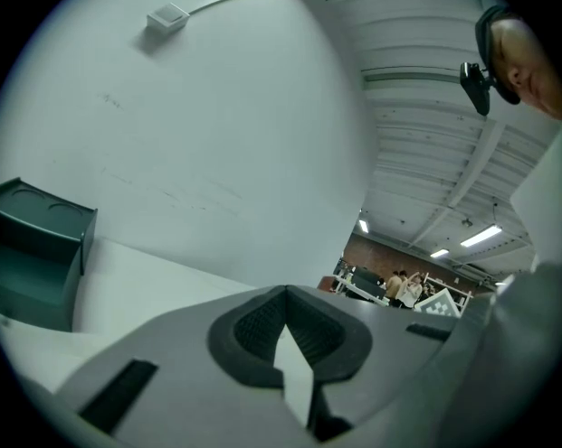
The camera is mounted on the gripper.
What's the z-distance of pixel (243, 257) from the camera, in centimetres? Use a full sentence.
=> Pixel (243, 257) sits 54.2 centimetres from the camera.
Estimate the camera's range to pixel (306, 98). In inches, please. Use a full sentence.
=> The range from the camera to pixel (306, 98) is 18.8 inches.
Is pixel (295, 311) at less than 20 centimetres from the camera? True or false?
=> True
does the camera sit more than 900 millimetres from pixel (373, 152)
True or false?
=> True
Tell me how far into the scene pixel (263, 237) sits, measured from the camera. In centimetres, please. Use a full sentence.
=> From the viewpoint of this photo, pixel (263, 237) is 58.2 centimetres away.
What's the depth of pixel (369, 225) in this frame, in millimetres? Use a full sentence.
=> The distance from the camera to pixel (369, 225) is 4463 millimetres.
